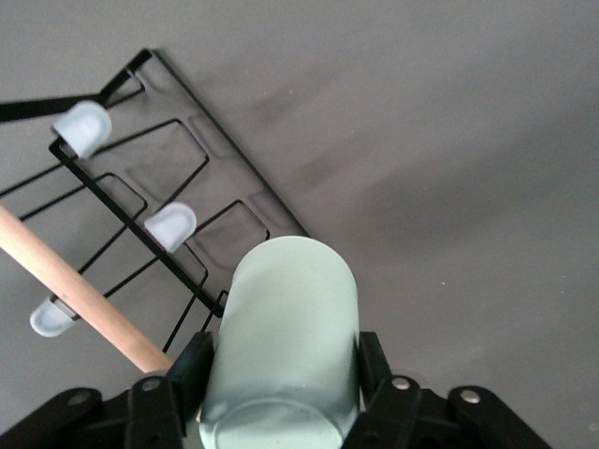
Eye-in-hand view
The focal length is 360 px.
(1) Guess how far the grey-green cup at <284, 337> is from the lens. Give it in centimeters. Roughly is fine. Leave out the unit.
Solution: 14
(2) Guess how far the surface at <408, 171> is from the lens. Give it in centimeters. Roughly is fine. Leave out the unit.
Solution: 33
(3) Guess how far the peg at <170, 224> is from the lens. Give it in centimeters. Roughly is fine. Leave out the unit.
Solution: 19
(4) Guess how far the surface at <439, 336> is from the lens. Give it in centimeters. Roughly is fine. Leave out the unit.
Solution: 40
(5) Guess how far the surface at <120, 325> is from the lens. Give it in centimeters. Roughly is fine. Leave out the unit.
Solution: 19
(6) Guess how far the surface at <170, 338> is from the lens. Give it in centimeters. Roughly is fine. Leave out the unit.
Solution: 40
